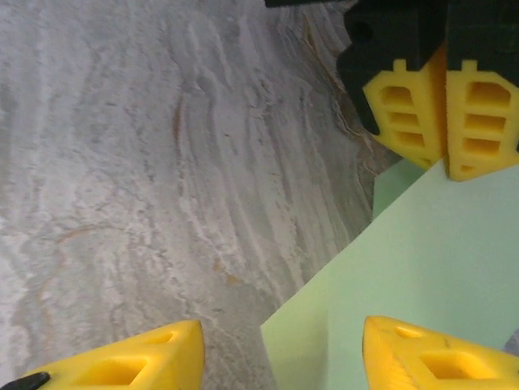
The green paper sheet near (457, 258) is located 8.6 cm from the end effector's fingertips.
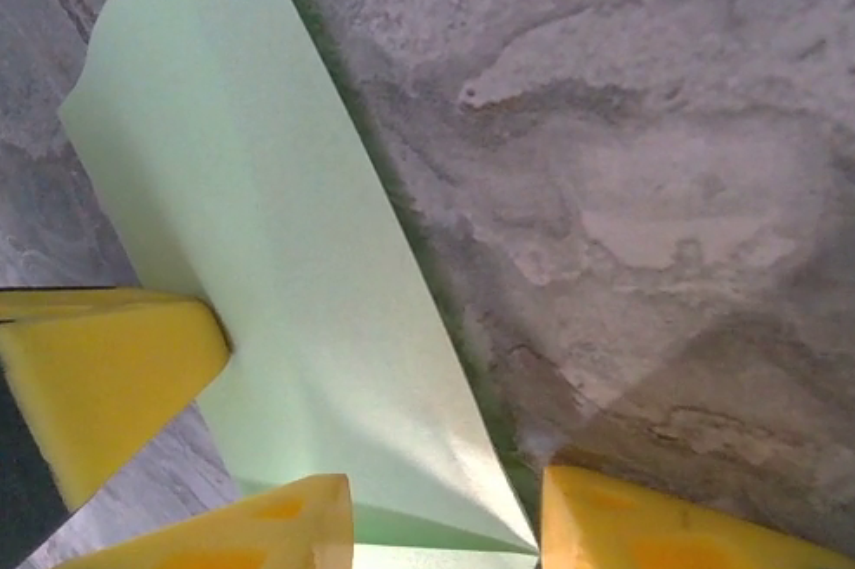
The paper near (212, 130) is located 7.1 cm from the end effector's fingertips.
